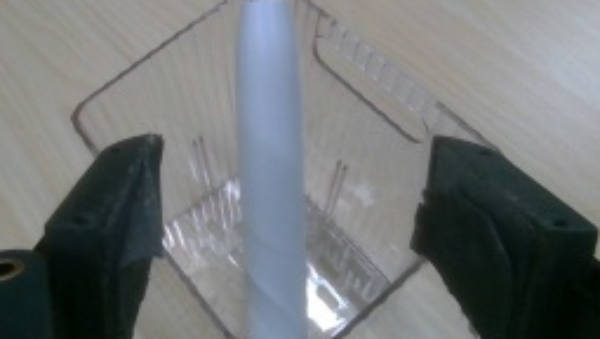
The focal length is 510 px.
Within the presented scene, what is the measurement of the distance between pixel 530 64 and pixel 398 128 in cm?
18.9

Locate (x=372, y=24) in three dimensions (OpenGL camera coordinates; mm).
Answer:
(47, 96, -338)

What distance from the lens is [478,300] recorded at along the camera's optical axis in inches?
3.40

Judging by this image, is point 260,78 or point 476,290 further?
point 260,78

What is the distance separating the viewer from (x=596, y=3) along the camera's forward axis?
36.1 centimetres

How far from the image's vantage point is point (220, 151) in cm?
24.4

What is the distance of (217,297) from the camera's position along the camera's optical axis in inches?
9.53

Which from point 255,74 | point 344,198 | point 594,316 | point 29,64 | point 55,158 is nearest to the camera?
point 594,316

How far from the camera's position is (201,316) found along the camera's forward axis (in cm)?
23.8

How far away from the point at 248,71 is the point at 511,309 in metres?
0.117

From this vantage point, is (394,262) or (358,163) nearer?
(358,163)

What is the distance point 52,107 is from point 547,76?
0.299 meters

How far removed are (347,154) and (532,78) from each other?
0.555 feet

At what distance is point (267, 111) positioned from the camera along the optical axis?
0.567ft

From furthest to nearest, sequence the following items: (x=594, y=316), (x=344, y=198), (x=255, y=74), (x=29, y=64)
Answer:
(x=29, y=64), (x=344, y=198), (x=255, y=74), (x=594, y=316)

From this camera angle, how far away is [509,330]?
3.12 inches

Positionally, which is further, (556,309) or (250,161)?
(250,161)

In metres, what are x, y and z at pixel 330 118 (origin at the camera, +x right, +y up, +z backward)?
(0.012, 0.021, -0.209)

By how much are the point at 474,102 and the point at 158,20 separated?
206 millimetres

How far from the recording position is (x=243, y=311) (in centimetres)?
24.0

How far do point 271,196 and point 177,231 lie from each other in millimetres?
94

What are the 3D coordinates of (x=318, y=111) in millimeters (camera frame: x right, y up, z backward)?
(7, 24, -214)

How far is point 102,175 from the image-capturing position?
8.1 cm
